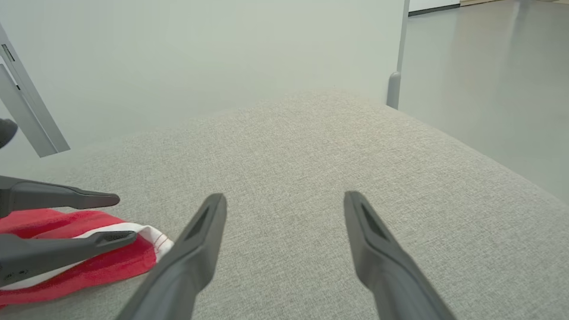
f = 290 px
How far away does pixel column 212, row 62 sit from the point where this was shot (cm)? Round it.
74cm, roughly.
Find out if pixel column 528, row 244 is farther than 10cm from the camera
yes
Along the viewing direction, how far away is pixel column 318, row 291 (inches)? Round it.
Looks like 8in.
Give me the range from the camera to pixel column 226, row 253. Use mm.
Its depth is about 232mm.
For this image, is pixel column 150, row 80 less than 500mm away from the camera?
no
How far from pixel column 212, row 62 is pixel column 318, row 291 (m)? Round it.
0.67m or so.
